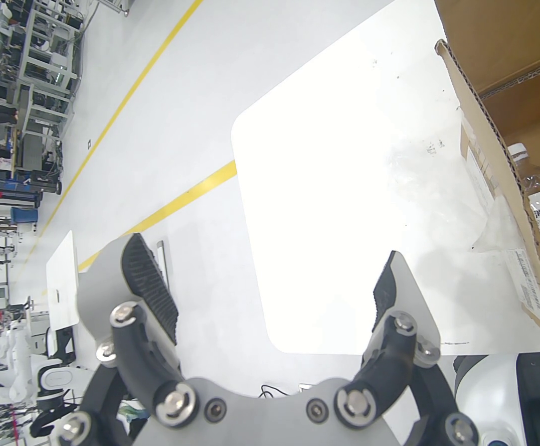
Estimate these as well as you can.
Q1. What's the straight distance from the spot at pixel (289, 8) over to the spot at pixel (249, 266)? Answer in m. Digits only.
A1. 1.42

Q2. What's the straight distance from the spot at pixel (350, 238) over to the spot at pixel (464, 239)? Answer in m. Digits only.
A2. 0.17

Q3. What's the straight distance from the spot at pixel (43, 169) over to the spot at pixel (90, 109)? Answer in m. Digits only.
A3. 1.90

Q4. Is the spot at pixel (43, 169) nearer than 3m to the camera or not? Answer yes or no.
A4. No

Q5. What's the camera's distance to the spot at pixel (249, 266)? Answer in m. Digits only.
A5. 1.37

